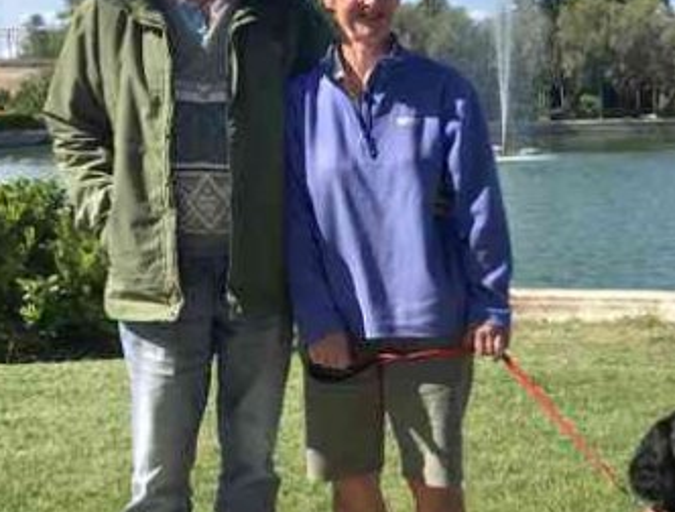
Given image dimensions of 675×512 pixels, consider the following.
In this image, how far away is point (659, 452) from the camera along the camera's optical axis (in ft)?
10.9

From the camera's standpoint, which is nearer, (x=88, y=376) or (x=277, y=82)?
(x=277, y=82)

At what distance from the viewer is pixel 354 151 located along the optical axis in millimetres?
3287

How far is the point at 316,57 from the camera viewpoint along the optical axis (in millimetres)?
3523

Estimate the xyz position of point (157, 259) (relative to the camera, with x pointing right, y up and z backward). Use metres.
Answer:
(-0.47, -0.01, -3.42)

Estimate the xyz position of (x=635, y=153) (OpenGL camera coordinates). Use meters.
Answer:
(12.01, 4.16, -50.80)

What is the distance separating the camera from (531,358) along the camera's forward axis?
309 inches

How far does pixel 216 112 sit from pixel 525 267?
1479 cm

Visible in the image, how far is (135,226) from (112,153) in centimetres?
25

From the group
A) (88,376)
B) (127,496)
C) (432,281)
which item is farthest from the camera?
(88,376)

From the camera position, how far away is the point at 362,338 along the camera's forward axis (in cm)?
340

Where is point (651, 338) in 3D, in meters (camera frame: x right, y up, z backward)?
(2.15, -0.56, -8.59)

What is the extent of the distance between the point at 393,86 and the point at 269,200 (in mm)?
454

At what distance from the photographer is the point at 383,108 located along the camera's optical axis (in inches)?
129

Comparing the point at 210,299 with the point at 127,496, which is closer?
the point at 210,299

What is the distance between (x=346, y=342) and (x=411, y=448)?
1.17ft

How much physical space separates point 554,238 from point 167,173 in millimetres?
18499

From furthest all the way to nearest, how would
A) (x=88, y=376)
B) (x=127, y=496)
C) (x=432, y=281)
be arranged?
(x=88, y=376), (x=127, y=496), (x=432, y=281)

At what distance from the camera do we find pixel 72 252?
8562 mm

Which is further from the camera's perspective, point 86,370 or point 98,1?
point 86,370

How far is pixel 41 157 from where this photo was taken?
63.7 meters

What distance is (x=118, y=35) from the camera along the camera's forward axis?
3.42 meters

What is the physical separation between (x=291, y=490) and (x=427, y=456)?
79.1 inches
